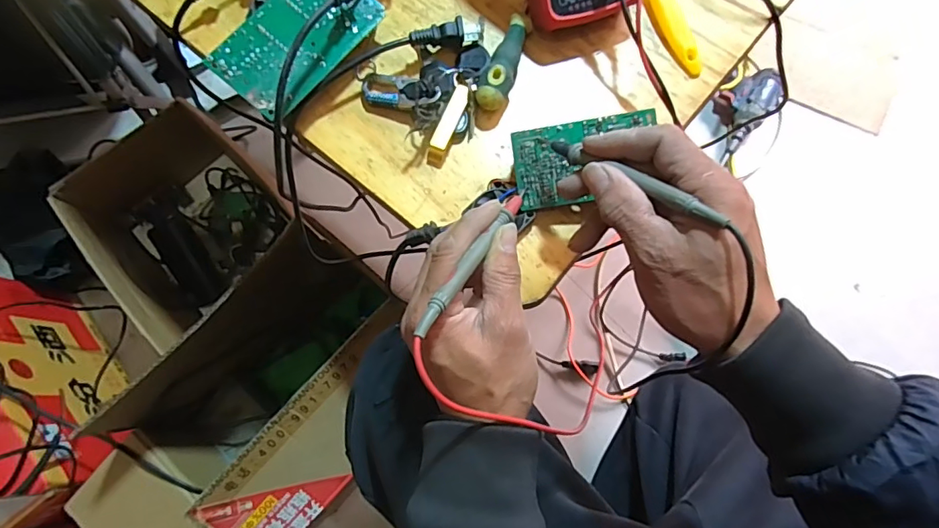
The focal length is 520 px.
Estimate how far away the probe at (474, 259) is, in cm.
31.7
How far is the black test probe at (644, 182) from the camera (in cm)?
30.0
